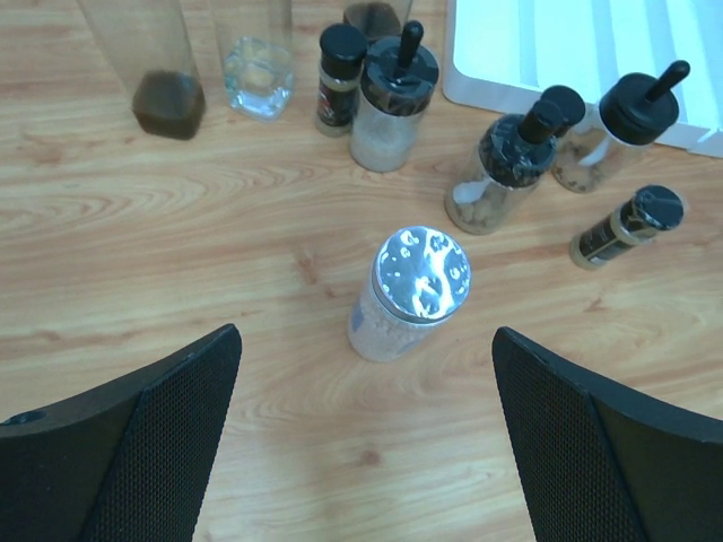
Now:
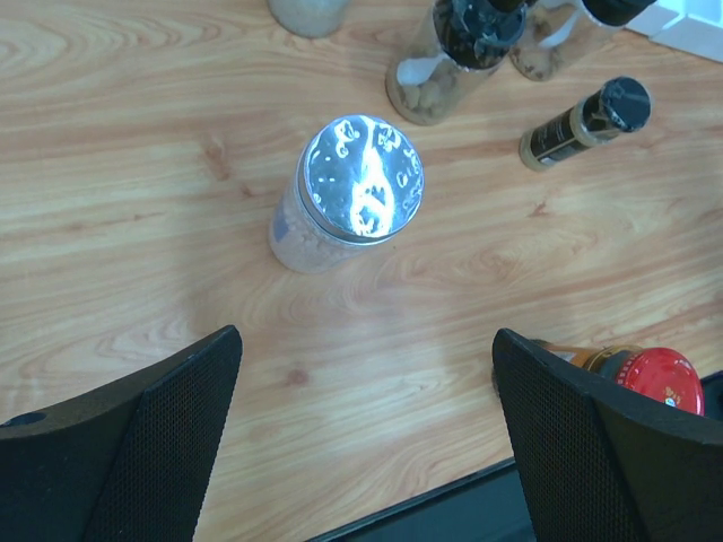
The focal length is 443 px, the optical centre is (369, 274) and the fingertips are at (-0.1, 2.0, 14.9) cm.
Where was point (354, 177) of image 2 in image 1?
[414, 272]
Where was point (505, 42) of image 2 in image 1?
[538, 165]
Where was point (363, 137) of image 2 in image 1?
[421, 242]
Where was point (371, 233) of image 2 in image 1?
[429, 314]
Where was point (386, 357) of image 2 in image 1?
[454, 443]
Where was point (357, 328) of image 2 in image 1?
[425, 413]
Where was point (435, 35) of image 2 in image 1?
[481, 164]
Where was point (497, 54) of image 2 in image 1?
[533, 175]
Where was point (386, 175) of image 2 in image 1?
[441, 270]
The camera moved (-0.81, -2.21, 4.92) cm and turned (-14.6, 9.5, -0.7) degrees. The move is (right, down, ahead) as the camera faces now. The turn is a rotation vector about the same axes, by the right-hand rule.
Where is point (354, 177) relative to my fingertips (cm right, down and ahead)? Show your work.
Same point in image 1: (414, 272)
Lens distortion: small
Without the rotation = (414, 272) rotated by (14.6, -9.5, 0.7) degrees = (341, 157)
Parallax in y = 157 - 177 = -20 px
Pixels from centre = 157 - 274 = -117 px
Depth = (focal length * move down - pixels from centre * move ahead) / parallax = (443 * (-2.21) - (-117) * 4.92) / (-20) = (-979.03 - (-575.64)) / (-20) = -403.39 / (-20) = 20.2 cm
Right of the camera = (x - centre x) * depth / focal length = (354 - 369) * 20.2 / 443 = -0.7 cm
Down from the camera = (y - centre y) * depth / focal length = (177 - 274) * 20.2 / 443 = -4.4 cm
Offset = (right, down, depth) - fingertips = (-0.7, -4.4, 20.2) - (-0.1, 2.0, 14.9) = (-0.6, -6.4, 5.3) cm
Is that point where the fingertips would close? no
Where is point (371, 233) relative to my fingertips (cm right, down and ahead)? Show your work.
Same point in image 1: (429, 314)
Lens distortion: small
Without the rotation = (429, 314) rotated by (14.6, -9.5, 0.7) degrees = (355, 201)
Parallax in y = 201 - 233 = -32 px
Pixels from centre = 201 - 274 = -73 px
Depth = (focal length * move down - pixels from centre * move ahead) / parallax = (443 * (-2.21) - (-73) * 4.92) / (-32) = (-979.03 - (-359.16)) / (-32) = -619.87 / (-32) = 19.4 cm
Right of the camera = (x - centre x) * depth / focal length = (371 - 369) * 19.4 / 443 = 0.1 cm
Down from the camera = (y - centre y) * depth / focal length = (233 - 274) * 19.4 / 443 = -1.8 cm
Offset = (right, down, depth) - fingertips = (0.1, -1.8, 19.4) - (-0.1, 2.0, 14.9) = (0.2, -3.8, 4.5) cm
Is that point where the fingertips would close? no
